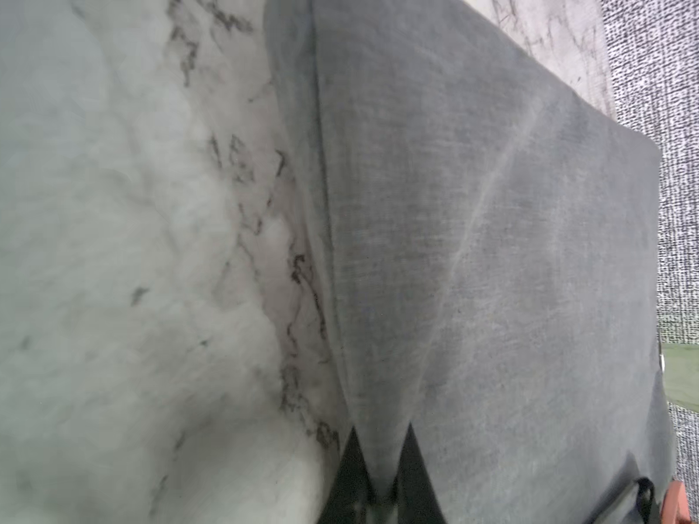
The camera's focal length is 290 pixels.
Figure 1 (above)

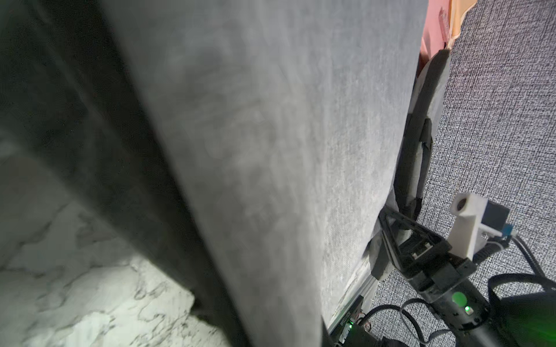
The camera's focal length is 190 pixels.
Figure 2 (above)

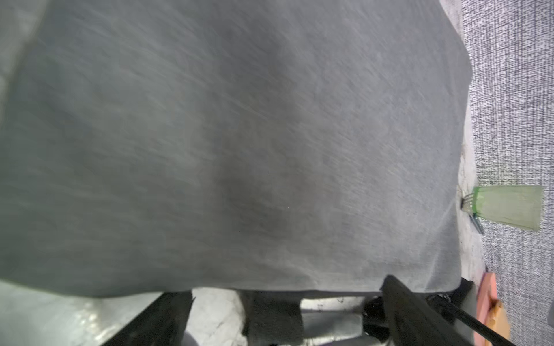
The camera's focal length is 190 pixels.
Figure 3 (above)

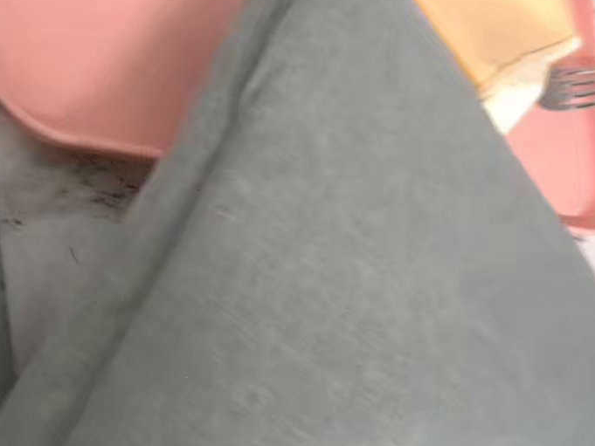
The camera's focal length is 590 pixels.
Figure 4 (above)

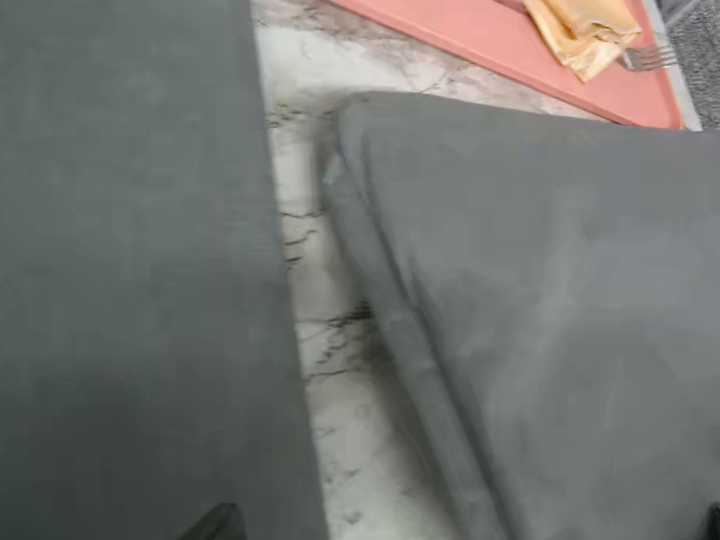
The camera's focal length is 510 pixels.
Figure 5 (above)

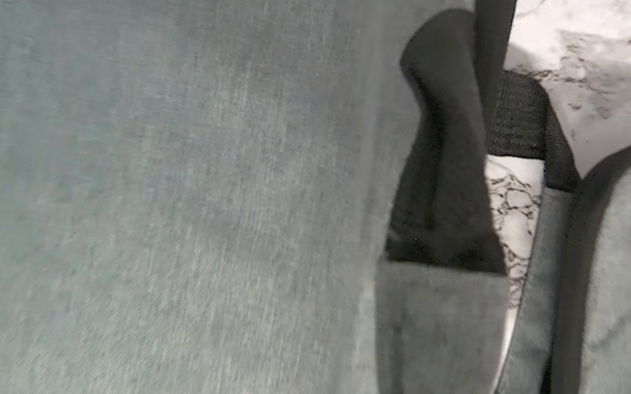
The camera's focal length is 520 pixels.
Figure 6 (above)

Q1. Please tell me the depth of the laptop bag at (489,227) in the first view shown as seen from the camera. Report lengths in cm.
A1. about 11 centimeters

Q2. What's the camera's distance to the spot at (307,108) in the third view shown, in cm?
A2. about 12 centimeters

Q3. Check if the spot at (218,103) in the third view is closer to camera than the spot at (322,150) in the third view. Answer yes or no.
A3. yes

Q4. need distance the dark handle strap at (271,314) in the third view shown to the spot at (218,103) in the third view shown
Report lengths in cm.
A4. about 13 centimeters

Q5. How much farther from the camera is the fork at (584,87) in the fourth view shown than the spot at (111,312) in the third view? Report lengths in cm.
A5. 33 centimeters

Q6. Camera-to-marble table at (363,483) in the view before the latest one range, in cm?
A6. about 20 centimeters

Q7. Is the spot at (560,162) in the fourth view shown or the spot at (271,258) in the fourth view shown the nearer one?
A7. the spot at (271,258) in the fourth view shown

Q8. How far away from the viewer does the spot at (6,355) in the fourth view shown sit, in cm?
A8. about 14 centimeters

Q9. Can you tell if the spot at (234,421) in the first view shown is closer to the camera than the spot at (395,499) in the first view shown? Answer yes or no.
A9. no

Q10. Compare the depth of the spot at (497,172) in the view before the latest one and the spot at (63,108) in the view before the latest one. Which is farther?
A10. the spot at (497,172) in the view before the latest one

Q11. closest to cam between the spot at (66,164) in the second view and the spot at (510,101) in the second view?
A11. the spot at (66,164) in the second view

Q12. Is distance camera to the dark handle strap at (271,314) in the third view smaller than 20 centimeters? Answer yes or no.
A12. yes

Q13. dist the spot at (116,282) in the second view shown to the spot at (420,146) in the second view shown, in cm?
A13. about 38 centimeters

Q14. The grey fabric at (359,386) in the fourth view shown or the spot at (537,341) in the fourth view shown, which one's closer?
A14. the grey fabric at (359,386) in the fourth view shown

